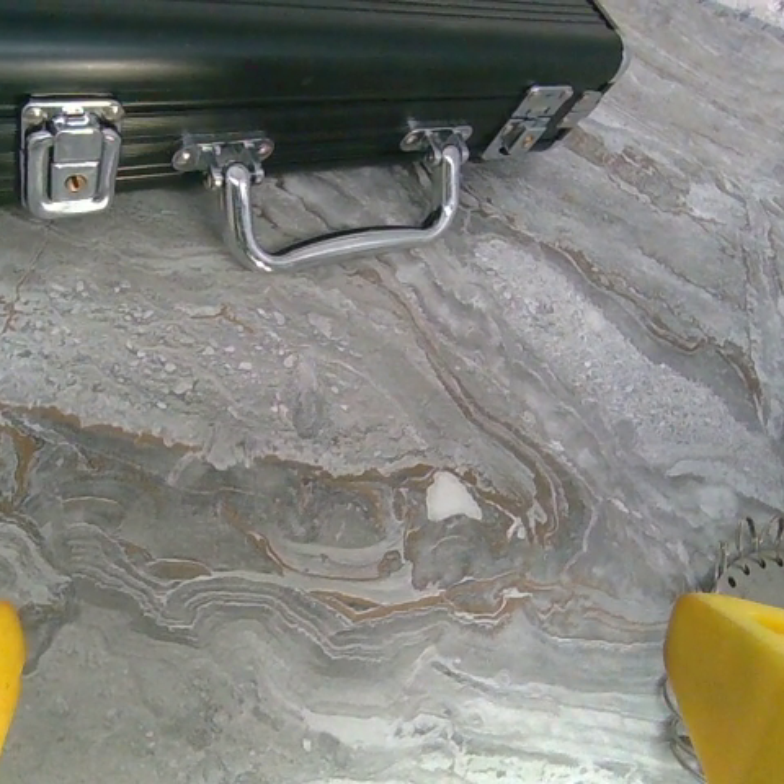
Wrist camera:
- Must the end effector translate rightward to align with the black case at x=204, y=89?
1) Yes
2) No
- 2
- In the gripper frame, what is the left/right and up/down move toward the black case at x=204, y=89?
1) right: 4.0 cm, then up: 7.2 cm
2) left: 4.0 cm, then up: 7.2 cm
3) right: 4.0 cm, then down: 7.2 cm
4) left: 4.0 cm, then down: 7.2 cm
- 2
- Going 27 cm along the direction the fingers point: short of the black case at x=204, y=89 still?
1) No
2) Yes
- 1
